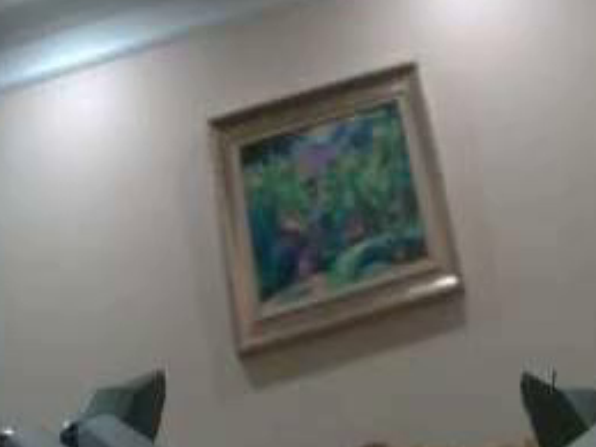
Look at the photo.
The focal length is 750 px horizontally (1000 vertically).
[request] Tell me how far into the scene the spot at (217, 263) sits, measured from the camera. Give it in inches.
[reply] 105.8 in
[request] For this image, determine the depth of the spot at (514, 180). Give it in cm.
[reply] 266.0 cm
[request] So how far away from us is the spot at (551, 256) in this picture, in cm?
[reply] 259.5 cm
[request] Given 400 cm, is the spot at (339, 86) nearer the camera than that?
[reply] Yes
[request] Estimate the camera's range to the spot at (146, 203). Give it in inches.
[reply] 108.5 in
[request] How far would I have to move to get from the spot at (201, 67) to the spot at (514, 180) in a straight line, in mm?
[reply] 1206 mm
